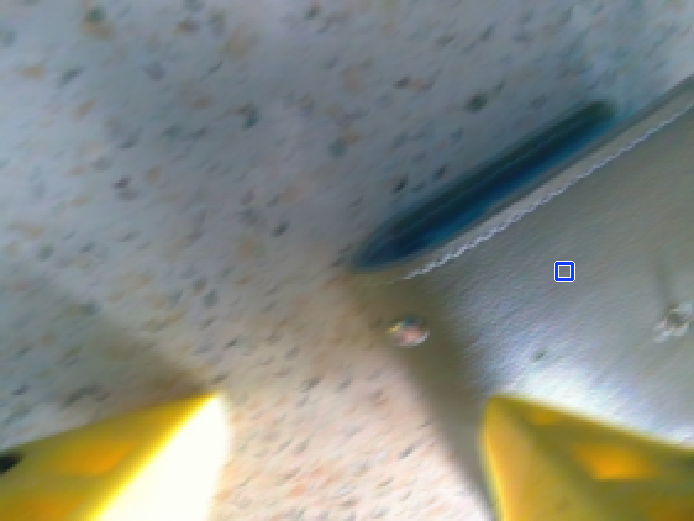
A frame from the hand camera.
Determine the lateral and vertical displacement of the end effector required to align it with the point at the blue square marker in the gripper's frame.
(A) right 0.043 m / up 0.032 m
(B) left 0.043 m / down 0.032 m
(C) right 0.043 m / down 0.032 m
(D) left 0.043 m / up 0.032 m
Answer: (A) right 0.043 m / up 0.032 m
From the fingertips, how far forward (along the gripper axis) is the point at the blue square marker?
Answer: 0.008 m
